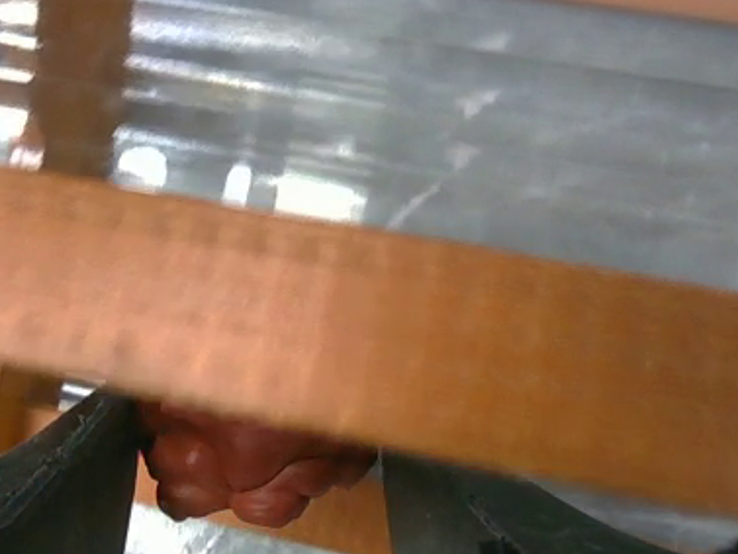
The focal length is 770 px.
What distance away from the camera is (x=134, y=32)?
0.24 m

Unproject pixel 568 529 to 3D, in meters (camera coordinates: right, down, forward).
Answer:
(0.020, 0.026, 0.080)

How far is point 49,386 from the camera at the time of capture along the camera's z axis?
0.669 ft

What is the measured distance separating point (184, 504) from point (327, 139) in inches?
5.50

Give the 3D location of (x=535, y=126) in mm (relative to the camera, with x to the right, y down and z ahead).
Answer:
(49, -45, 236)

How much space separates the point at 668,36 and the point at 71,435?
0.21 m

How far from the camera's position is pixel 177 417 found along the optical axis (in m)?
0.12

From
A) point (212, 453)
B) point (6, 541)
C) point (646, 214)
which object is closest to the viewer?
point (6, 541)

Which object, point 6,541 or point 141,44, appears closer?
point 6,541

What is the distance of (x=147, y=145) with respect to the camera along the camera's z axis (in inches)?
9.39

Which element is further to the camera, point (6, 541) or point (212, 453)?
point (212, 453)

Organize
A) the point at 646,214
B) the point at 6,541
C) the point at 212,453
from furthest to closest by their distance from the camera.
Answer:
the point at 646,214
the point at 212,453
the point at 6,541

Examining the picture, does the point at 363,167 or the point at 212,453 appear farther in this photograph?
the point at 363,167

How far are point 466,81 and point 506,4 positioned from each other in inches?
1.04

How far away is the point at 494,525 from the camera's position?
8.0 centimetres

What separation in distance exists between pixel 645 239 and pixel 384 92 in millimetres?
88

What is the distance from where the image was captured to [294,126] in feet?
0.78

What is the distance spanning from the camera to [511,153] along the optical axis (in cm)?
23.6

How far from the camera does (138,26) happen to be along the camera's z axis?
0.24 m

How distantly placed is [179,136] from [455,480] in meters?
0.17

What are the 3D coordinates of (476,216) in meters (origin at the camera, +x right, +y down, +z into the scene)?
(0.031, -0.018, 0.234)

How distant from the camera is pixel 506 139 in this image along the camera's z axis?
236mm

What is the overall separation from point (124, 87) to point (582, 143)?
0.14 metres
